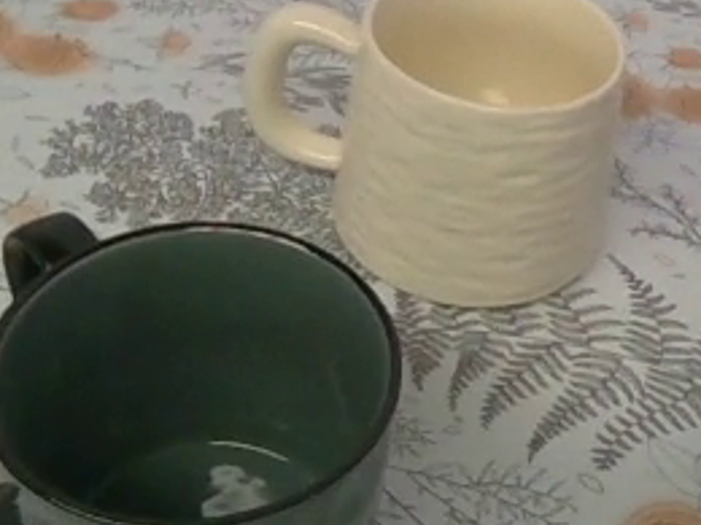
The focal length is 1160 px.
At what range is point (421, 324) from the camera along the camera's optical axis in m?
0.40

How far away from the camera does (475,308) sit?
409 mm

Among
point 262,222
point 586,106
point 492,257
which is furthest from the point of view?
point 262,222

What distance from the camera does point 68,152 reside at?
46.1 centimetres

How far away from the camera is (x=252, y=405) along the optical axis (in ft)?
1.11

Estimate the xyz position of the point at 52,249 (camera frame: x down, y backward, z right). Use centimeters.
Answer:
(-0.5, -32.0, -7.5)

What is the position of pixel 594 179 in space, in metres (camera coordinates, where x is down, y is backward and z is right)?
(-0.028, -0.385, 0.083)

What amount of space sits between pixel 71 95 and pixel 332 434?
0.733ft

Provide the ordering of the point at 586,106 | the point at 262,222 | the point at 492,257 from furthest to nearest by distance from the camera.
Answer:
the point at 262,222, the point at 492,257, the point at 586,106

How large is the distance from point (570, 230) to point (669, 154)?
0.363ft

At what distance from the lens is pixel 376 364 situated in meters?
0.28

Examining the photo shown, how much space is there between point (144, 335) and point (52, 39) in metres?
0.24

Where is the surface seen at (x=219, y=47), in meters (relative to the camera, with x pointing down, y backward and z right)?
(-0.095, -0.518, -0.055)

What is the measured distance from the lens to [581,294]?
1.366 feet

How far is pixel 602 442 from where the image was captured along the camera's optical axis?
368mm

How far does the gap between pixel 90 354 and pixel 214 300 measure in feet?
0.11

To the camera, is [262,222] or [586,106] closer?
[586,106]

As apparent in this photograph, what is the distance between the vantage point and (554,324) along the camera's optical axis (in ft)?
1.33

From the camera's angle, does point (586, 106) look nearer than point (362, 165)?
Yes

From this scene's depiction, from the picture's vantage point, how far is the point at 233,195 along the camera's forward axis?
447mm

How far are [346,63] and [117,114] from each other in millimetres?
100

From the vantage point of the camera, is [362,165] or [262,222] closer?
[362,165]
